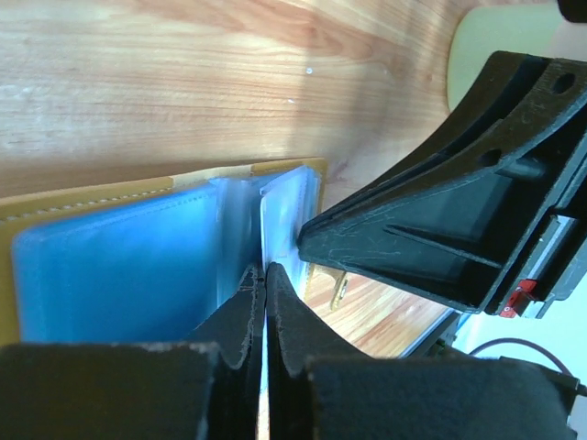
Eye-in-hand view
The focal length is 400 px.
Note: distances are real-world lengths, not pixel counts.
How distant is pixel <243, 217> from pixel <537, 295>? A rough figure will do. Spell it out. twelve centimetres
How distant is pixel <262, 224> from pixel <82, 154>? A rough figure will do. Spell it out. six centimetres
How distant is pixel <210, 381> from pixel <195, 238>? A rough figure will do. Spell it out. ten centimetres
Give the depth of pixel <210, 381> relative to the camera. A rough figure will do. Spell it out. three centimetres
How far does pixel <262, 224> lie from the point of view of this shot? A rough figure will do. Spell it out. fourteen centimetres
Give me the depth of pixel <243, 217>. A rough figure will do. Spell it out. fourteen centimetres
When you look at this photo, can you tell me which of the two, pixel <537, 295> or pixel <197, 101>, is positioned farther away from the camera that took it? pixel <537, 295>
